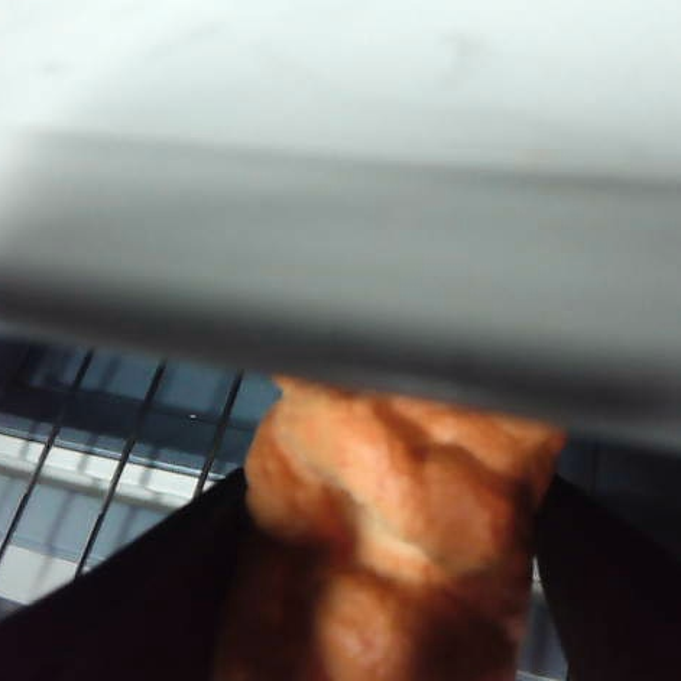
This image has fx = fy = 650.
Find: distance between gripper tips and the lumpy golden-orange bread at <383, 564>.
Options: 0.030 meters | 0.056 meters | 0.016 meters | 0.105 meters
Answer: 0.030 meters
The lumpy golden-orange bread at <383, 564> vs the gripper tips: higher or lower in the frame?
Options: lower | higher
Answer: lower
